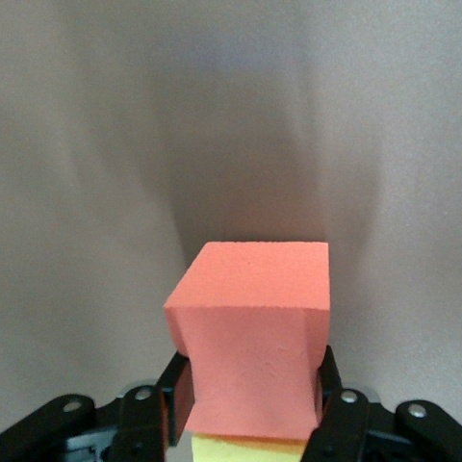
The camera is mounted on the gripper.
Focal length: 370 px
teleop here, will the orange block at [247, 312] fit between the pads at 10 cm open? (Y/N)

Y.

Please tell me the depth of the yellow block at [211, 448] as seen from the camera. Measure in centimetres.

15.5 cm.

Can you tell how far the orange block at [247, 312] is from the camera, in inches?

4.9 in.

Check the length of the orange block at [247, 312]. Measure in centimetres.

7.9 cm.

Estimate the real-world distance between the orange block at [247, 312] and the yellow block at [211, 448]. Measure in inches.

2.8 in.

